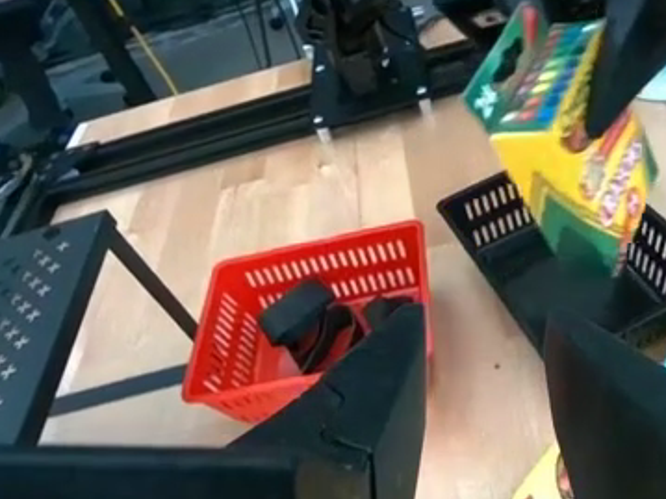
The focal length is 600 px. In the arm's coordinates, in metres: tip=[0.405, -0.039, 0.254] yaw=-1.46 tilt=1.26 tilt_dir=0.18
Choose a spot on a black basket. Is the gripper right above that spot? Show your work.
Black basket: pixel (546, 290)
Where the gripper would land: below the image
Error right in the image ≈ 0.024 m
Error up in the image ≈ 0.222 m
Image right, in the arm's axes = (cos(yaw), sin(yaw)) = (cos(-1.46), sin(-1.46)) = (0.111, -0.994)
Image up, in the arm's axes = (-sin(yaw), cos(yaw)) = (0.994, 0.111)
Move = error right · image right + error up · image up = 0.024 · (0.111, -0.994) + 0.222 · (0.994, 0.111) = (0.223, 0.001) m
Goal = tip + move = (0.405, -0.039) + (0.223, 0.001) = (0.628, -0.038) m
Distance to move = √(0.223² + 0.001²) = 0.223 m
Lined up (within 0.02 m)? 0.223 ≥ 0.02, so no
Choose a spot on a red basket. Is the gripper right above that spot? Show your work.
Red basket: pixel (312, 329)
Where the gripper would land: below the image
Error right in the image ≈ -0.129 m
Error up in the image ≈ 0.190 m
Image right, in the arm's axes = (cos(yaw), sin(yaw)) = (cos(-1.46), sin(-1.46)) = (0.111, -0.994)
Image up, in the arm's axes = (-sin(yaw), cos(yaw)) = (0.994, 0.111)
Move = error right · image right + error up · image up = -0.129 · (0.111, -0.994) + 0.190 · (0.994, 0.111) = (0.175, 0.149) m
Goal = tip + move = (0.405, -0.039) + (0.175, 0.149) = (0.580, 0.110) m
Distance to move = √(0.175² + 0.149²) = 0.230 m
Lined up (within 0.02 m)? 0.230 ≥ 0.02, so no
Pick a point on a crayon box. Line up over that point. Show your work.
Crayon box: pixel (561, 119)
Where the gripper would land: below the image
Error right in the image ≈ 0.036 m
Error up in the image ≈ 0.139 m
Image right, in the arm's axes = (cos(yaw), sin(yaw)) = (cos(-1.46), sin(-1.46)) = (0.111, -0.994)
Image up, in the arm's axes = (-sin(yaw), cos(yaw)) = (0.994, 0.111)
Move = error right · image right + error up · image up = 0.036 · (0.111, -0.994) + 0.139 · (0.994, 0.111) = (0.142, -0.020) m
Goal = tip + move = (0.405, -0.039) + (0.142, -0.020) = (0.547, -0.059) m
Distance to move = √(0.142² + (-0.020)²) = 0.143 m
Lined up already (within 0.02 m)? 0.143 ≥ 0.02, so no
